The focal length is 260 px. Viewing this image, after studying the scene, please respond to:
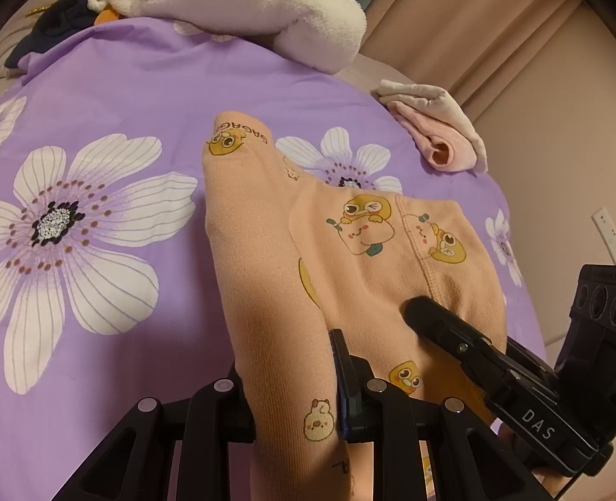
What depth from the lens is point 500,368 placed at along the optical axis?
81mm

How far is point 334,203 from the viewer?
6.30 inches

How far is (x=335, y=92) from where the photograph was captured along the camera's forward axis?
0.39 metres

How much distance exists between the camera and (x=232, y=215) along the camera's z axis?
0.304ft

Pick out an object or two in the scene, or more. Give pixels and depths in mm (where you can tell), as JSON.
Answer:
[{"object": "small peach garment", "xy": [359, 252], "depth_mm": 144}, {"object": "wall", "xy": [564, 160]}, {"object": "purple flowered bedsheet", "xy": [94, 122]}]

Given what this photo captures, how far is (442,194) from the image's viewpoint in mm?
473

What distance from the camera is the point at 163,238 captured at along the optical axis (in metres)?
0.18

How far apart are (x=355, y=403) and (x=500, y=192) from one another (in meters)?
0.89

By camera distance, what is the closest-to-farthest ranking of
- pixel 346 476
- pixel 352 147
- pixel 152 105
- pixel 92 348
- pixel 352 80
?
pixel 346 476 → pixel 92 348 → pixel 152 105 → pixel 352 147 → pixel 352 80

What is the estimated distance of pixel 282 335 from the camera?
0.07m

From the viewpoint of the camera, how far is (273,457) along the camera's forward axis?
60 mm

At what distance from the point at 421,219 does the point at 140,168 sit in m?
0.24

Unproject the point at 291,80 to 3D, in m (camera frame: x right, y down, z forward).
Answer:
(-0.025, -0.280, 0.358)

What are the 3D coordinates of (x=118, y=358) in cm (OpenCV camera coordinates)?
(-11.7, 6.4, 11.7)

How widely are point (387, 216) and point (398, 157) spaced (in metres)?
0.33

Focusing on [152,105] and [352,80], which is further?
[352,80]

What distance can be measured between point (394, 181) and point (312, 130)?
0.519ft

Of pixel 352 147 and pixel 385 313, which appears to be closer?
pixel 385 313
